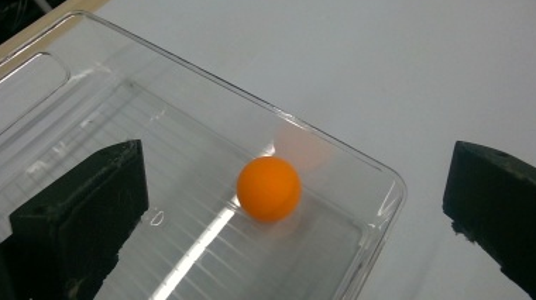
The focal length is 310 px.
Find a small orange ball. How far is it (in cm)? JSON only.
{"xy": [268, 183], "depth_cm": 18.3}
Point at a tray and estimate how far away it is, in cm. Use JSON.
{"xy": [90, 90], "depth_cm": 30.0}
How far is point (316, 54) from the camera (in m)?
0.290
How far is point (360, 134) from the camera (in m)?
0.240
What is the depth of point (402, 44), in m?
0.285
